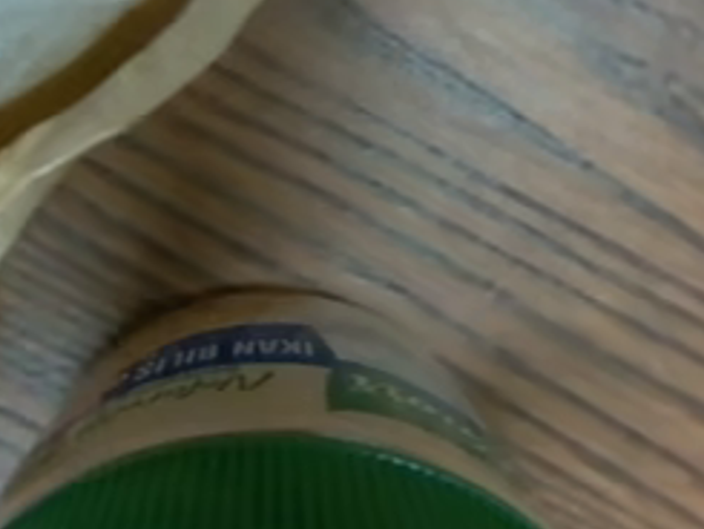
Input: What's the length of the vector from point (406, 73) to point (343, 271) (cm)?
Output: 3 cm
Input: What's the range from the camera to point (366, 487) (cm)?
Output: 8 cm
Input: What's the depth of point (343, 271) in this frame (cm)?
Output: 14 cm
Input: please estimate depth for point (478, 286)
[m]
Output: 0.14 m
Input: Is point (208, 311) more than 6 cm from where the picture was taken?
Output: yep
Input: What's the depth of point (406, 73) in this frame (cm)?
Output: 13 cm
